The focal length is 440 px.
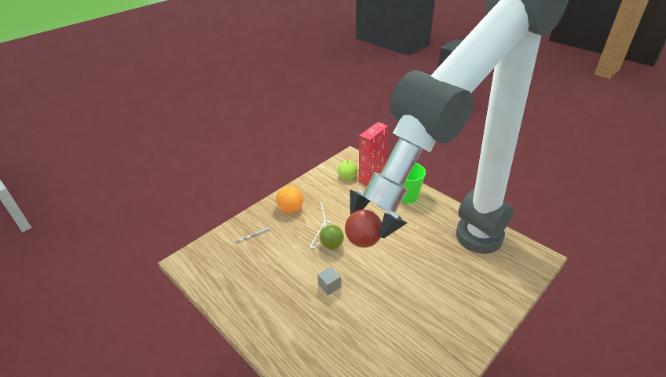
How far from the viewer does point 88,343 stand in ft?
5.534

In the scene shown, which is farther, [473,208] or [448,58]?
[473,208]

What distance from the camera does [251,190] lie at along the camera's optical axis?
2.386 meters

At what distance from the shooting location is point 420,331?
0.986 metres

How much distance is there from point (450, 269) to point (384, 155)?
0.438 m

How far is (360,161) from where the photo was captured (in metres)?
1.354

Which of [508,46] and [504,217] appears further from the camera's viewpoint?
[504,217]

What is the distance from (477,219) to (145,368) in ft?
4.269

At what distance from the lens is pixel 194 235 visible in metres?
2.130

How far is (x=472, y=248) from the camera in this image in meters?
1.158

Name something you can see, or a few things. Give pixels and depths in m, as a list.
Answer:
- ball (331, 236): 1.143 m
- box (372, 151): 1.320 m
- block (329, 280): 1.052 m

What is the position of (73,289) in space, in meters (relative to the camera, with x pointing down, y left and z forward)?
(0.438, 1.126, 1.891)

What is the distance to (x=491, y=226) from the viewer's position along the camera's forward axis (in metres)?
1.090

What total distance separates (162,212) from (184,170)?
366 mm

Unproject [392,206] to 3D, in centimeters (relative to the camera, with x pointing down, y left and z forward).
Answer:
(3.1, -10.3, 75.4)

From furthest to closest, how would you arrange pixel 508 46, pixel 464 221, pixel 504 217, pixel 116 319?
pixel 116 319 → pixel 464 221 → pixel 504 217 → pixel 508 46

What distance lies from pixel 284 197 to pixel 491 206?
0.560 meters

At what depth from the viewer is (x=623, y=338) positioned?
1.651 meters
